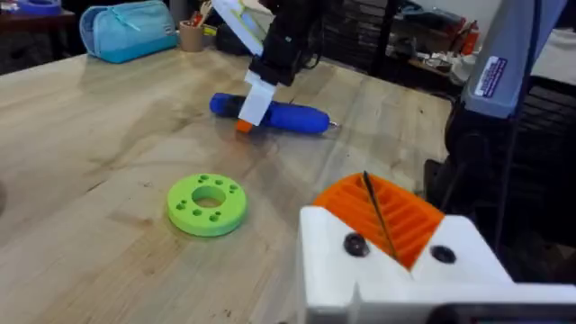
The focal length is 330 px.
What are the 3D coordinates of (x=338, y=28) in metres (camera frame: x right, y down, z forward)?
(0.277, -0.710, 1.699)

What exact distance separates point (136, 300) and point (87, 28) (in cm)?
57.0

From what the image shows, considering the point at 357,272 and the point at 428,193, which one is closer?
the point at 357,272

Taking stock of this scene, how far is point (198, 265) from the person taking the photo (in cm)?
32.1

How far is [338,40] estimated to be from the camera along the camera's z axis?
172.0cm

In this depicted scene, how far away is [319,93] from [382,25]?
2.988 feet

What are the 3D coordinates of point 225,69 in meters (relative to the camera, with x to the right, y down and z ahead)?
(-0.138, -0.220, 0.753)

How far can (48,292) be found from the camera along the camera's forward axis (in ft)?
0.891

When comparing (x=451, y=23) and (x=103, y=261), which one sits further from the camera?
(x=451, y=23)

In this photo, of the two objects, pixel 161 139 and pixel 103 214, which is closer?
pixel 103 214

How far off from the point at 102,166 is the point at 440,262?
41.1 cm

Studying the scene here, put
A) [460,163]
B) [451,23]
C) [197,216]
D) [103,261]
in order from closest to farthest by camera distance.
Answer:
1. [103,261]
2. [197,216]
3. [460,163]
4. [451,23]

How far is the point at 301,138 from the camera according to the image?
0.566 metres

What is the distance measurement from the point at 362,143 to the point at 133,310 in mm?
446

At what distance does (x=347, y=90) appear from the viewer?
0.799 metres

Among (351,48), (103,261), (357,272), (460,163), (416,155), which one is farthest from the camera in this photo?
(351,48)

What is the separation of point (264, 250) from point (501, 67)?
0.332 metres

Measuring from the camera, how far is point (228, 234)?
0.360m

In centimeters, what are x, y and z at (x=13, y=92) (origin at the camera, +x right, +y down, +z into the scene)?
(-41.8, -11.2, 50.4)

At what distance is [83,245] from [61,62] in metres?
0.467

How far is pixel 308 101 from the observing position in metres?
0.697

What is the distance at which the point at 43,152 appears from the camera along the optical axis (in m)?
0.409

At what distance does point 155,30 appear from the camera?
2.387 ft
